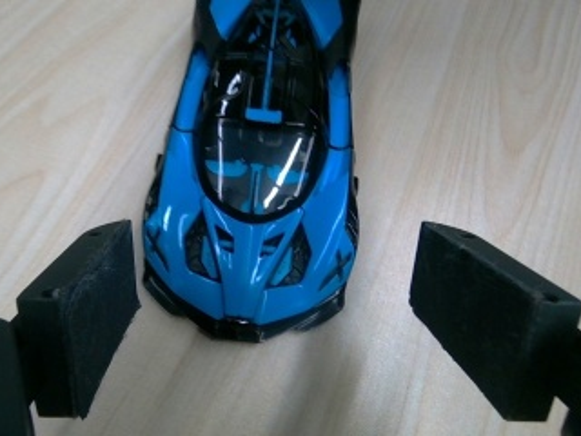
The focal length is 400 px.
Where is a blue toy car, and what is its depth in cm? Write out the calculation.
Position in the image: (251, 211)
Edges: (157, 169), (351, 171)
Span in pixels = √((351 − 157)² + (171 − 169)²) = 194 px
True span ≈ 6.4 cm
Depth = focal length × true span / span in pixels = 400 × 6.4 / 194 = 13.2 cm
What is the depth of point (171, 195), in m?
0.124
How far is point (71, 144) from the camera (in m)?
0.160
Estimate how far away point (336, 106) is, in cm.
13.9
